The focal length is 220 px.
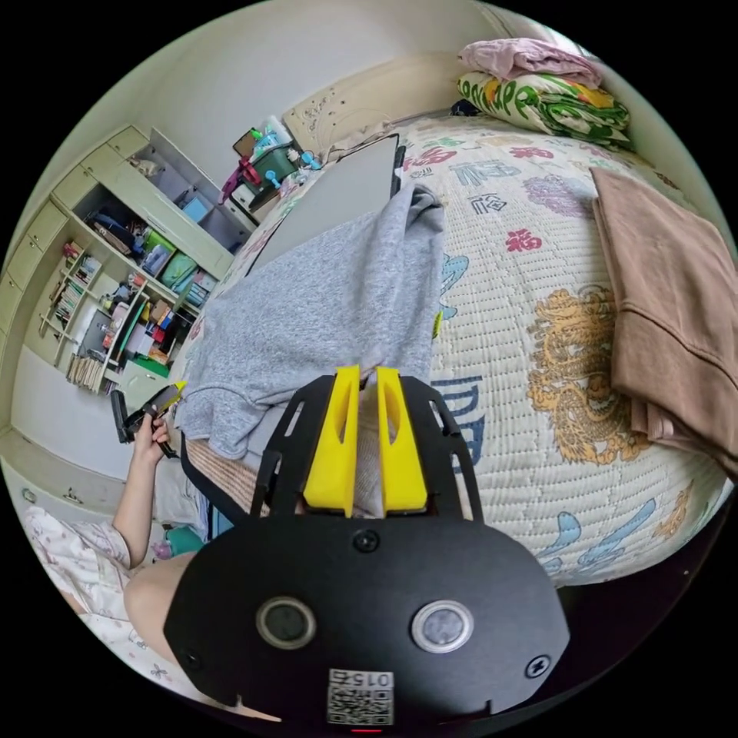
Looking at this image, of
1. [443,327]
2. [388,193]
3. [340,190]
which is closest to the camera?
[443,327]

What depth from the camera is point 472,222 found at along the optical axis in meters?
0.317

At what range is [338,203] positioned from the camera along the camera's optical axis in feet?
1.925

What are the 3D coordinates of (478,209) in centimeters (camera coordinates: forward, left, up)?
(32.5, -21.8, 33.5)

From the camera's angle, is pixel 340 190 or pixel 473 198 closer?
pixel 473 198

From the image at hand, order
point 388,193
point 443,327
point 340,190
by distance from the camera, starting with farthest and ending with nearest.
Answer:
point 340,190
point 388,193
point 443,327

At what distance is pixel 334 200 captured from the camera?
629 millimetres

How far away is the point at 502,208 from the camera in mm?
301

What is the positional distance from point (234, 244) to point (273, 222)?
3.187m

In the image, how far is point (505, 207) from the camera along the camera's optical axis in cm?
29.8

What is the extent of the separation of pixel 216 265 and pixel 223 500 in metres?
3.718

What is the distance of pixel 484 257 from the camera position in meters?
0.278

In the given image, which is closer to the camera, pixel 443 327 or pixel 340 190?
pixel 443 327

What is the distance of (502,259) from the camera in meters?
0.264

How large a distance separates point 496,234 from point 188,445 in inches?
33.50

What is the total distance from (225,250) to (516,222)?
4033mm

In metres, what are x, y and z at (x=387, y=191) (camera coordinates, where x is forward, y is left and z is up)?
(0.468, -0.051, 0.513)

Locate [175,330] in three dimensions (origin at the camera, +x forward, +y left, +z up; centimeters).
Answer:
(242.2, 288.1, 69.3)

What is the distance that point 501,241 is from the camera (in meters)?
0.277

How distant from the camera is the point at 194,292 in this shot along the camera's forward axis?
253.0 cm

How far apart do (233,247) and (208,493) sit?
4.339 m

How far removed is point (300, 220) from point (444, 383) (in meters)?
0.866
